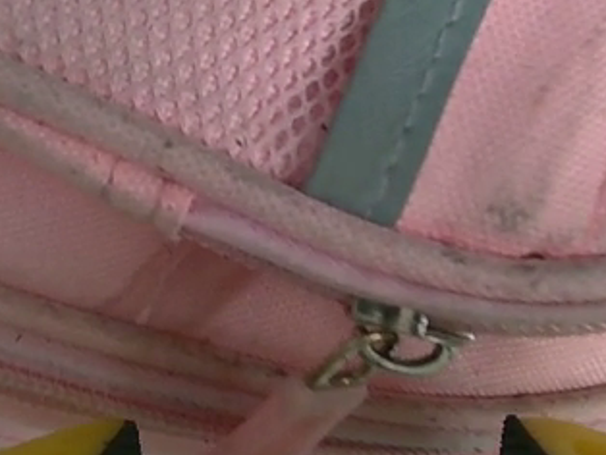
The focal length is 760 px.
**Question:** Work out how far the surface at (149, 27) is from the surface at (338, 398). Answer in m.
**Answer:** Roughly 0.050m.

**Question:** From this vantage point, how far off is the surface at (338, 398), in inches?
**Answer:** Maybe 3.8in.

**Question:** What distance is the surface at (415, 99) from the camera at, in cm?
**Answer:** Roughly 7.9cm.

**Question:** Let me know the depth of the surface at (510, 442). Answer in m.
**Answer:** 0.091m or so.

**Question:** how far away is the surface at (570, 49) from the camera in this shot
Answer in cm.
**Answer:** Maybe 8.3cm.

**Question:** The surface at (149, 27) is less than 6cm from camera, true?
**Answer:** no

